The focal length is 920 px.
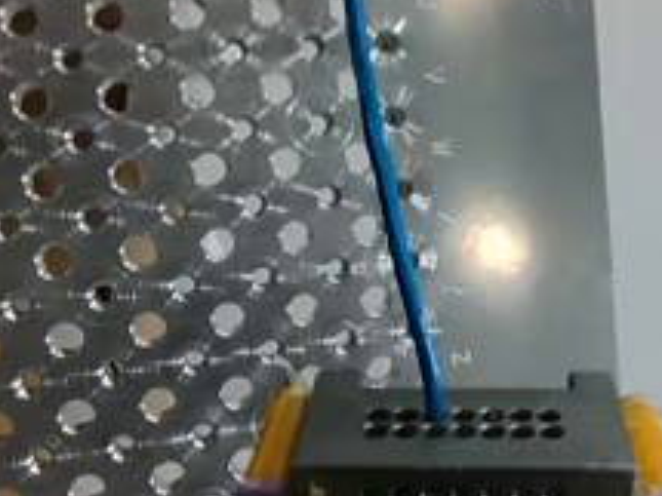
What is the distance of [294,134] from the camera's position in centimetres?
25.4

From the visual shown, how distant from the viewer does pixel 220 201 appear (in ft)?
0.827

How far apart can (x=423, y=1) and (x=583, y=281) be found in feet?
0.303

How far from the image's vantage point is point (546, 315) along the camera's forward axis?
0.266 metres

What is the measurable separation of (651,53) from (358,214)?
0.102 m

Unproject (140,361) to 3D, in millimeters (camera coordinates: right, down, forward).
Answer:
(-50, 30, 251)

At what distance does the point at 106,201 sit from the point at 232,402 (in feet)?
0.203

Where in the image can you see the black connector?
(466, 445)

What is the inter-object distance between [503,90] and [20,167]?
0.129 metres

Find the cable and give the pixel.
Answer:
[392, 183]

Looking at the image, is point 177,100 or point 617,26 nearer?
point 177,100

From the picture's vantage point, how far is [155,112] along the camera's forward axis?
0.248 m

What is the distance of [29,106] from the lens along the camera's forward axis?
244 mm

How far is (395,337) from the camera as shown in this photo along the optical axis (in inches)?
10.27

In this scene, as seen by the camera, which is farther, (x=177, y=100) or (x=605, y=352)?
(x=605, y=352)

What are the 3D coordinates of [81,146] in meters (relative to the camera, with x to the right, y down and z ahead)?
(-0.062, -0.025, 0.247)

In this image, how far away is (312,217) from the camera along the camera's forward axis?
25.6 centimetres

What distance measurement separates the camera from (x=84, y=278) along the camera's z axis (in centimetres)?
24.8
